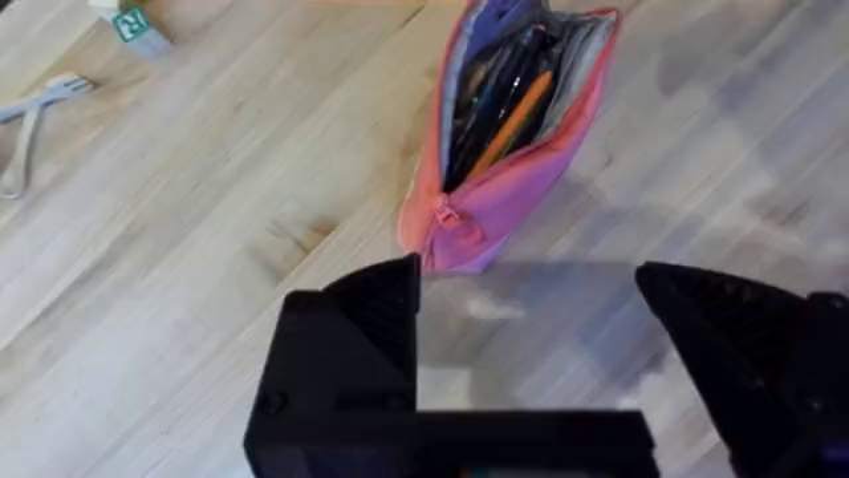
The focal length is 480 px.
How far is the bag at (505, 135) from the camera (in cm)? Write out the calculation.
Real size ≈ 10.5 cm
Opposite edges: (432, 114), (574, 155)
Size in pixels = √((574 - 432)² + (155 - 114)²) = 148 px
Distance = focal length · real size / size in pixels = 480 · 10.5 / 148 = 34.1 cm
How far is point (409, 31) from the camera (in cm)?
43.3
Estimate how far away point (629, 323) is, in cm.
37.0
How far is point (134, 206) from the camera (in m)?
0.443
